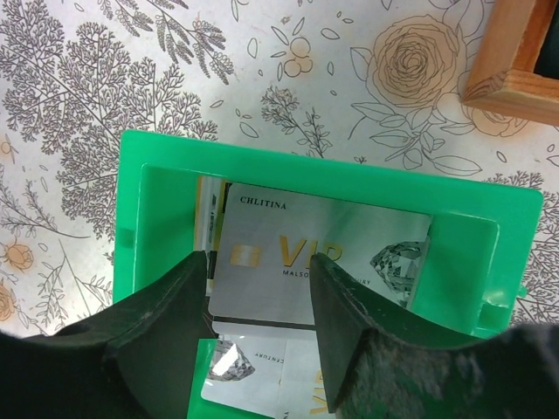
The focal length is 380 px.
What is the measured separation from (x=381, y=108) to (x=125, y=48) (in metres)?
0.132

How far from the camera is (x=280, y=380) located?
0.602 ft

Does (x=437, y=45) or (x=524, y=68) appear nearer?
(x=524, y=68)

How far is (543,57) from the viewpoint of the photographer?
0.119 meters

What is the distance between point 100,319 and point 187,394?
0.048m

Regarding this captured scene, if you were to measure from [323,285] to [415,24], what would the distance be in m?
0.122

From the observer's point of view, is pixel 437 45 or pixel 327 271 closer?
pixel 327 271

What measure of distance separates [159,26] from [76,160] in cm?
8.7

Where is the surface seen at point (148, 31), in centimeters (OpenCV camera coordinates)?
(-6.7, -9.0, 18.8)

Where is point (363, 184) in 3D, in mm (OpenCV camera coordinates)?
(23, -7, 105)

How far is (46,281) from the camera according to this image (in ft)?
0.737

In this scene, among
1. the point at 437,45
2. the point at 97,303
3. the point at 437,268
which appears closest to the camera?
the point at 437,268

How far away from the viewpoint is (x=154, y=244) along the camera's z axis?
125 mm

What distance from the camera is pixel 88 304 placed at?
0.727ft

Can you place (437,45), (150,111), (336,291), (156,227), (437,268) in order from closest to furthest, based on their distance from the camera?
(336,291), (156,227), (437,268), (437,45), (150,111)

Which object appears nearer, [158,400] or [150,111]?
[158,400]

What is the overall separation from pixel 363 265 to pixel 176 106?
0.121 metres

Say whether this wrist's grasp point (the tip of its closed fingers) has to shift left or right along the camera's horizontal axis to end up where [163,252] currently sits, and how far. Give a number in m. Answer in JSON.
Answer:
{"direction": "left", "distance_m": 0.032}

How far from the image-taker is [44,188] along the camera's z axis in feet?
0.702

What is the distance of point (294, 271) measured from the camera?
154mm

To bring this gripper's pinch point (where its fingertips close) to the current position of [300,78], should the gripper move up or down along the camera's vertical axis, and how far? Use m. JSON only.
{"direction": "up", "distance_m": 0.081}

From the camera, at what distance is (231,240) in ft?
0.485

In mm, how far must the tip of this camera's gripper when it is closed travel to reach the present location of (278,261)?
9

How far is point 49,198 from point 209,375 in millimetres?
138

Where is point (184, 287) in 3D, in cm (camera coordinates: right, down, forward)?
(-2.7, 2.2, 10.6)

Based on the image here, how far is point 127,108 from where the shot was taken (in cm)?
19.6

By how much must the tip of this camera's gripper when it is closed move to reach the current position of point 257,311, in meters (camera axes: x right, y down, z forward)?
(-0.001, 0.022, 0.008)
